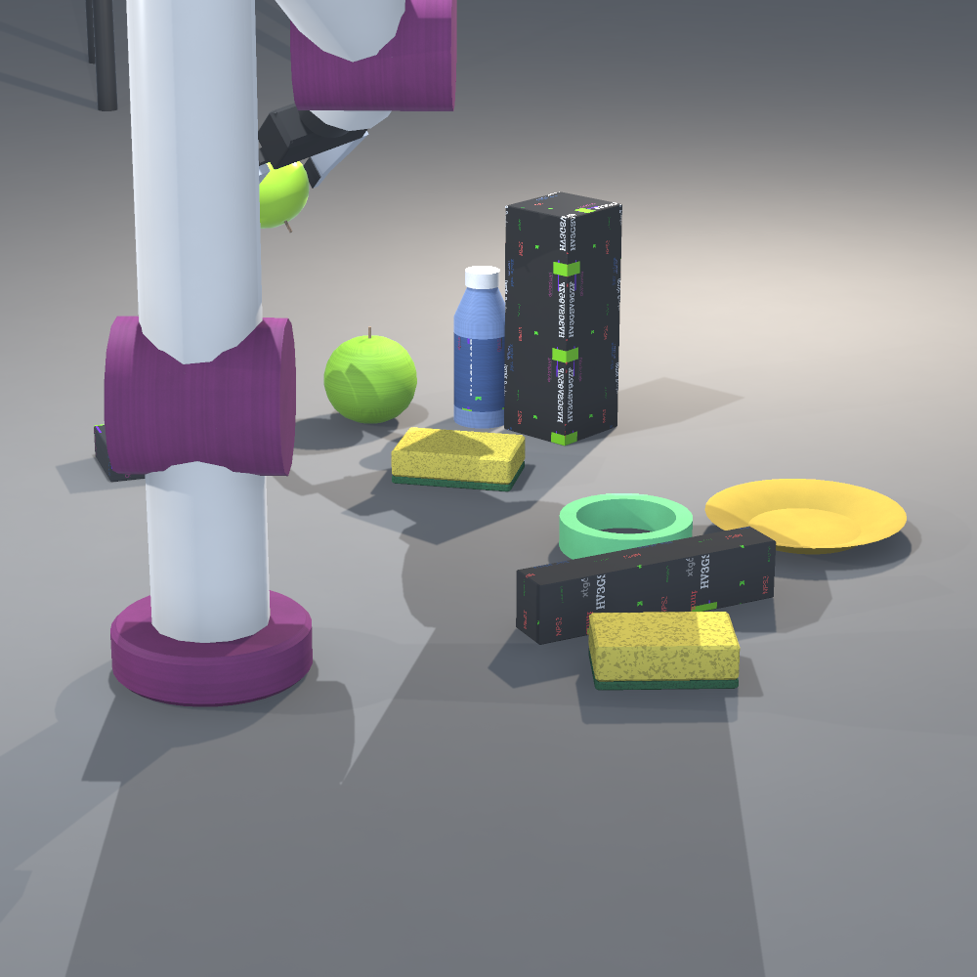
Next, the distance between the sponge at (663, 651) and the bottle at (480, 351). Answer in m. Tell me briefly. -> Close to 0.56 m.
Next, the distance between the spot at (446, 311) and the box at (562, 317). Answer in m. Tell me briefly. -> Close to 0.45 m.
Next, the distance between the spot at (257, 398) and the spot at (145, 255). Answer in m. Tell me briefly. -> Close to 0.11 m.
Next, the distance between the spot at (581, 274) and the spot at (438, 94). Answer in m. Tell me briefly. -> Close to 0.38 m.
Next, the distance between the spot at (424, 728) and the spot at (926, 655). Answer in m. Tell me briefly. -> Close to 0.36 m.
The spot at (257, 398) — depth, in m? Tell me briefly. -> The depth is 1.55 m.
